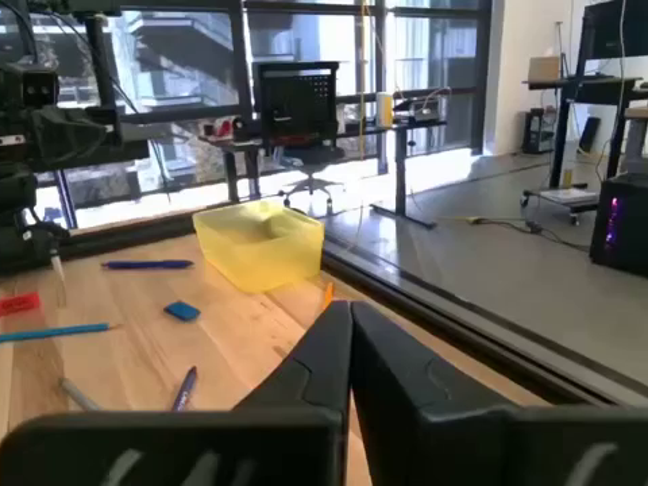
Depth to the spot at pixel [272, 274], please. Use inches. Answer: 21.4 inches
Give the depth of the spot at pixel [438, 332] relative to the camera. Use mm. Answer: 438 millimeters
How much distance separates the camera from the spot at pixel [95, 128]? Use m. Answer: 0.526 meters
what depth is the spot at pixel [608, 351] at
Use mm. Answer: 1854 millimeters
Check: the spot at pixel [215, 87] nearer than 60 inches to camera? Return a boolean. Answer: false
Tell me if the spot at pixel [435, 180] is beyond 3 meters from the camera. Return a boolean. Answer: true
